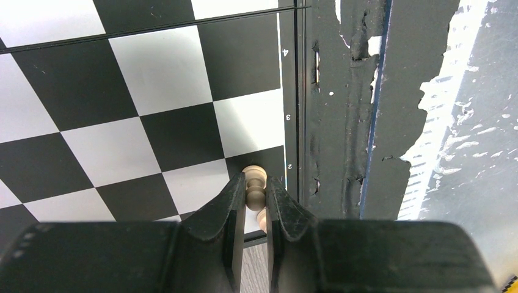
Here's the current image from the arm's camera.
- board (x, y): (x=165, y=67)
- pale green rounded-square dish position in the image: not visible
